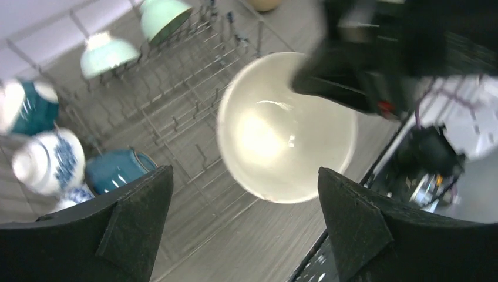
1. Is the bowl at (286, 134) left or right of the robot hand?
Right!
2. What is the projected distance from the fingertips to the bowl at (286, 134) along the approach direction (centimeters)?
It's 8.5 cm.
